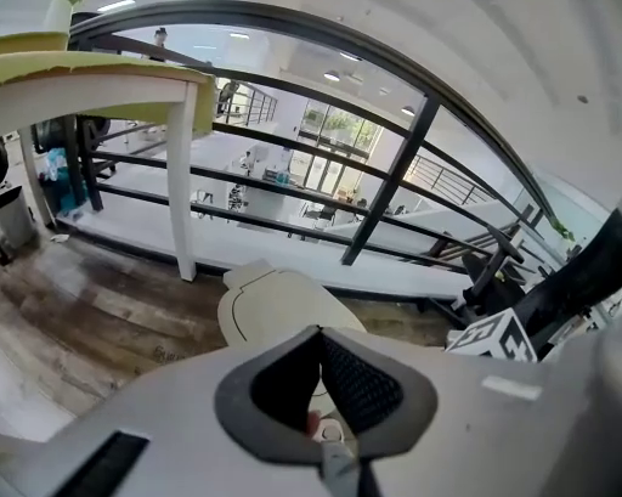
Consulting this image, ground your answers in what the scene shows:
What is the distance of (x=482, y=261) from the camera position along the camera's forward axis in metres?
0.701

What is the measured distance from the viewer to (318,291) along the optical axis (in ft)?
1.302

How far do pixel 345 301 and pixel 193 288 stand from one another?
0.704m

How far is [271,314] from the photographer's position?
0.325 meters

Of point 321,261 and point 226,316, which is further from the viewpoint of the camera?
point 321,261

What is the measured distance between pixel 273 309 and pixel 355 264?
73.6 centimetres

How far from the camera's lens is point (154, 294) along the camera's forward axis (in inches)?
23.91

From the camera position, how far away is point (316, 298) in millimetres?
383

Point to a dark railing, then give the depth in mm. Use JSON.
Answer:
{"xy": [384, 188], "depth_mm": 689}

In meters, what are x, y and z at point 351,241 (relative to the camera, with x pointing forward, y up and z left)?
(0.866, 0.034, -0.196)

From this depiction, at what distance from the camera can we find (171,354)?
49.5cm

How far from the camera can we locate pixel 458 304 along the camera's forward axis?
105.6 cm

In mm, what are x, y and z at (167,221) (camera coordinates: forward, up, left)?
(789, 127, 732)

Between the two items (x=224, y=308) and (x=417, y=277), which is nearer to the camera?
(x=224, y=308)

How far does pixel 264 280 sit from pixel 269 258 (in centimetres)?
48.2

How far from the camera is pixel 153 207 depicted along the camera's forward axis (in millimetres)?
818

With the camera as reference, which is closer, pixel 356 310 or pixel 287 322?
pixel 287 322

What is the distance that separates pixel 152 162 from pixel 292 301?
75.0 centimetres
